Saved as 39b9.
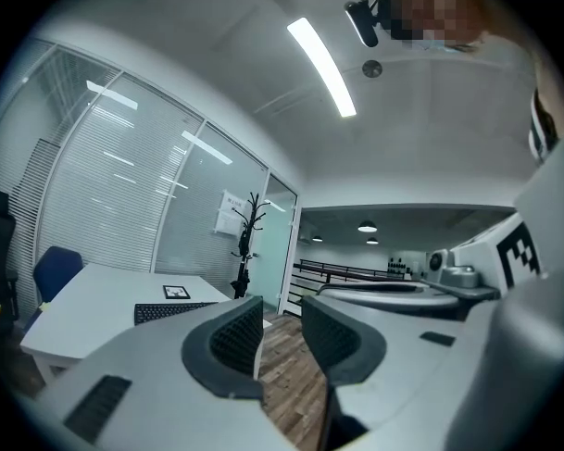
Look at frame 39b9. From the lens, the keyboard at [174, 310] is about 0.48 metres away.
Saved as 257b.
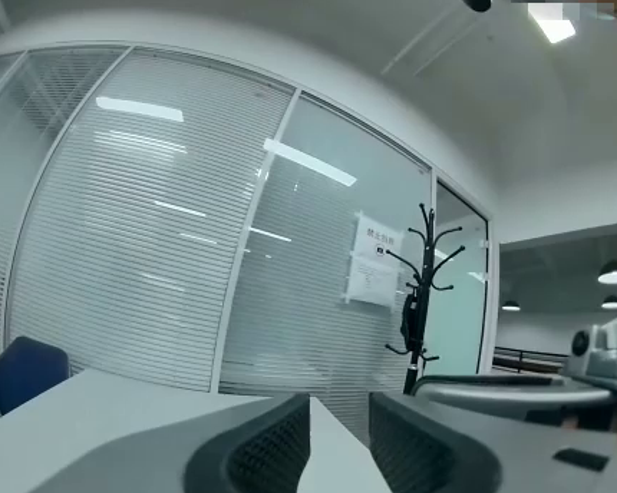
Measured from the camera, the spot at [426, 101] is 1.71 metres away.
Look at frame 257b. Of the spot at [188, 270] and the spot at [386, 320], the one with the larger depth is the spot at [386, 320].
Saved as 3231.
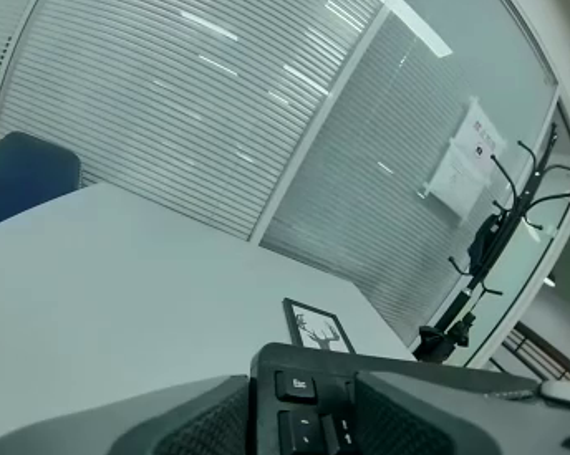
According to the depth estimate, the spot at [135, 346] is 0.27 metres from the camera.
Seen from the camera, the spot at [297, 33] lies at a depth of 0.69 metres.
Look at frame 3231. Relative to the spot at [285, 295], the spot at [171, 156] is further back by 0.13 metres.
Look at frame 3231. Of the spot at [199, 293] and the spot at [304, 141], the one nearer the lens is the spot at [199, 293].
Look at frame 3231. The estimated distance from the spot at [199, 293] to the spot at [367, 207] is 0.70 metres.
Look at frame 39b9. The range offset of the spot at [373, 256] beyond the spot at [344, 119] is 3.08 metres.
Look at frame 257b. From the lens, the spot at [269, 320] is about 0.89 metres away.
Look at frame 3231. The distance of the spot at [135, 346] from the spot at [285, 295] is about 0.39 metres.
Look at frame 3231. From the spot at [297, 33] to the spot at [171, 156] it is 0.55 metres.
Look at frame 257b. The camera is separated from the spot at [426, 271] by 0.87 metres.
